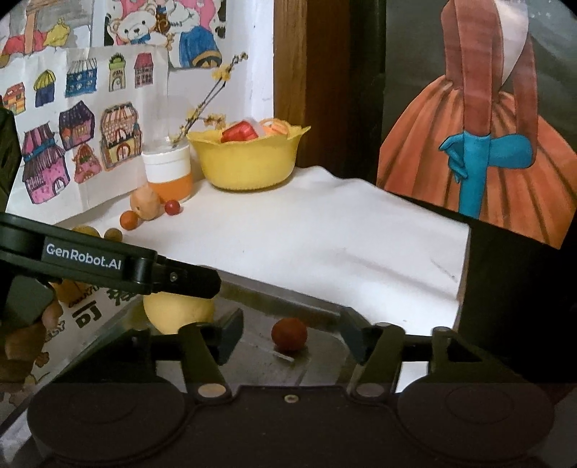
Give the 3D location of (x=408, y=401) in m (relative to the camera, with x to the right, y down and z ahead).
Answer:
(0.026, 0.034, 0.048)

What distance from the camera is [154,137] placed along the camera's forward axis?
403 millimetres

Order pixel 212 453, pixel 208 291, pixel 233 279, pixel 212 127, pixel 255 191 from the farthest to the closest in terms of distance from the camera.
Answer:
pixel 212 127 → pixel 255 191 → pixel 233 279 → pixel 208 291 → pixel 212 453

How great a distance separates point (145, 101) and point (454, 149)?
68.1cm

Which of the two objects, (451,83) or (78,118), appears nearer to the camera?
(78,118)

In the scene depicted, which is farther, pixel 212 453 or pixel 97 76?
pixel 97 76

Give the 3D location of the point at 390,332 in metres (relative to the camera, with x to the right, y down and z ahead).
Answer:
(0.035, 0.030, 0.088)

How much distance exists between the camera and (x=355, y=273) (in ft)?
0.877

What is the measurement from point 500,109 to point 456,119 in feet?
0.406

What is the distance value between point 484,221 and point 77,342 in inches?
32.67

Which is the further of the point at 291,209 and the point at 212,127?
the point at 212,127

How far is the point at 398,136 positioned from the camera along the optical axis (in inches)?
24.37

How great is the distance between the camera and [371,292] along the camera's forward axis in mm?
243

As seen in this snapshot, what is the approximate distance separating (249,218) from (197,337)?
0.306 m

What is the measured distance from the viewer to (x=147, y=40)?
30.3 centimetres

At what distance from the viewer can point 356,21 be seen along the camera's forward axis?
501mm

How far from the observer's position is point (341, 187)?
0.476 metres

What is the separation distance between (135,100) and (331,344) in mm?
457

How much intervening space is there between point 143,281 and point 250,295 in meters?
0.131

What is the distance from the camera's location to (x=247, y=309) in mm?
226

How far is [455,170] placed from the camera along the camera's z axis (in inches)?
22.50

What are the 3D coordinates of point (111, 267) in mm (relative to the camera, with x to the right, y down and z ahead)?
(-73, 8, 93)

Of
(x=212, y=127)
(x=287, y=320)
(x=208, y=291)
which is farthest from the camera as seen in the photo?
(x=212, y=127)
